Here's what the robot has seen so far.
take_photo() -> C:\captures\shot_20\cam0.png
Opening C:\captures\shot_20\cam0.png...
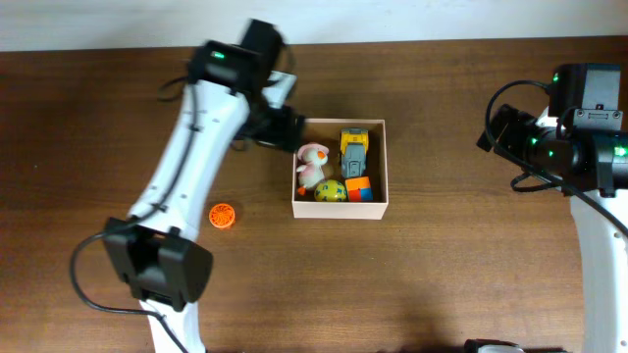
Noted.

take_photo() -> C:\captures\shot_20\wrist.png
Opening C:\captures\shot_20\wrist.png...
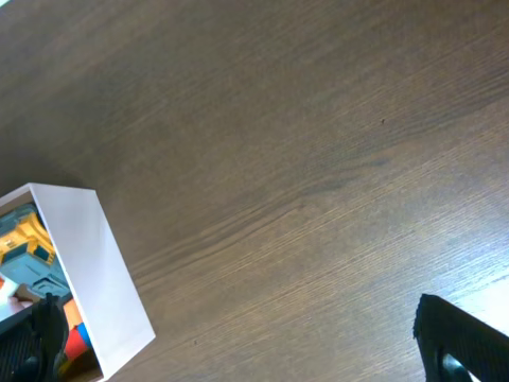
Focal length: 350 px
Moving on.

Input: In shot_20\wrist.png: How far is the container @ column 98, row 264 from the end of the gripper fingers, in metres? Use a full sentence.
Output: The distance separating the container @ column 98, row 264 from the fingertips is 0.287 m.
